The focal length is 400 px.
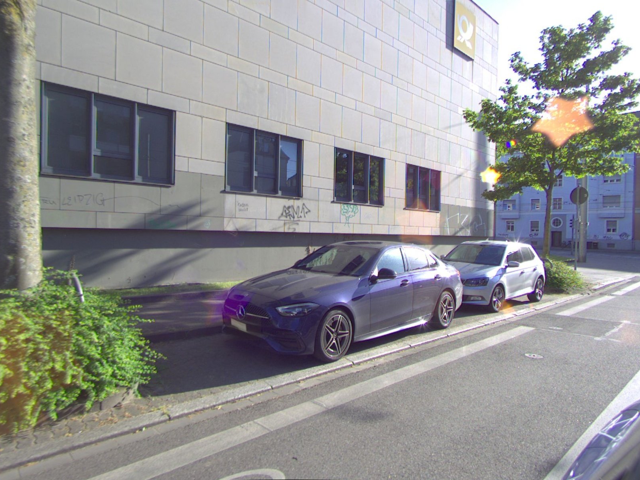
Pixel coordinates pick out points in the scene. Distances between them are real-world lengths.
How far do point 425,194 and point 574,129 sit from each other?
5292 millimetres

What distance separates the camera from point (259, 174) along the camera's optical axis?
1051 centimetres

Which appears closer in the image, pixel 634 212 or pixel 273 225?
pixel 273 225

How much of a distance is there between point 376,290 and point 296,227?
6106 millimetres

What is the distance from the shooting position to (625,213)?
187 ft

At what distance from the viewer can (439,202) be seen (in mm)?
16976

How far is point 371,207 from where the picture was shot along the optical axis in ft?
45.0

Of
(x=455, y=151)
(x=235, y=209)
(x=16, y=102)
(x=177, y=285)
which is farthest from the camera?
(x=455, y=151)

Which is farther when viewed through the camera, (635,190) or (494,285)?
(635,190)

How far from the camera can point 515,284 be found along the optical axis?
9.36 meters

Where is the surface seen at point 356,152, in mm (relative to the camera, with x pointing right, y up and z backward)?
(1189, 2794, -13218)

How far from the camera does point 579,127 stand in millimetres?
13570

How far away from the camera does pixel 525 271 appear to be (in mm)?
9673

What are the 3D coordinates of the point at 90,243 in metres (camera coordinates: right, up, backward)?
(-4.64, -0.08, -7.71)

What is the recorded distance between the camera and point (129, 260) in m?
8.25

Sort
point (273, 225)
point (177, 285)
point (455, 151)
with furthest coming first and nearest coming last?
point (455, 151) → point (273, 225) → point (177, 285)

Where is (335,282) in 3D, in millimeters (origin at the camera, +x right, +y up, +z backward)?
(192, -519, -5065)

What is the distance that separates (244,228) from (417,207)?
322 inches

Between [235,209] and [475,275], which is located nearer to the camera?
[475,275]

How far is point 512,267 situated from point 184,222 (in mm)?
7572

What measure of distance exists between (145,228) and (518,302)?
8950mm

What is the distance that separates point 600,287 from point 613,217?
55.4 meters

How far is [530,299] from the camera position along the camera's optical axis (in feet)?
33.9
